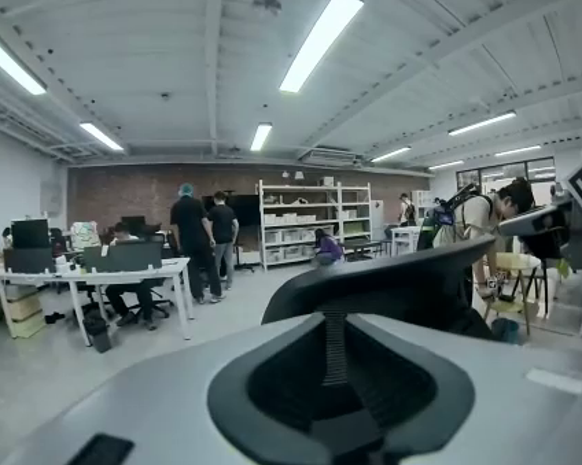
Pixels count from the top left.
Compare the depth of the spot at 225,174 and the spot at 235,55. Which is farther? the spot at 225,174
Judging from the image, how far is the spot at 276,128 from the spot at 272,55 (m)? roughly 2.07 m
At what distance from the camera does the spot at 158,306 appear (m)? roughly 2.81 m
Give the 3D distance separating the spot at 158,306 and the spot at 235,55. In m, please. roughly 3.38 m
